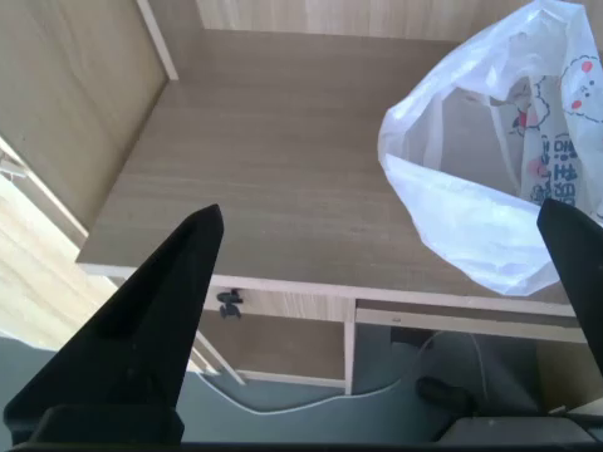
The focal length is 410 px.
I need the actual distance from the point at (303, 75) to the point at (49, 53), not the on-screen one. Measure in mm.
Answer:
Just about 330 millimetres.
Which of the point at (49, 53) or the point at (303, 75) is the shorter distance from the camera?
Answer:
The nearer one is the point at (49, 53).
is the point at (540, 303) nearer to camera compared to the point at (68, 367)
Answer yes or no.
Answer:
No.
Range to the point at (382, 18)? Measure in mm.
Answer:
664 millimetres from the camera.
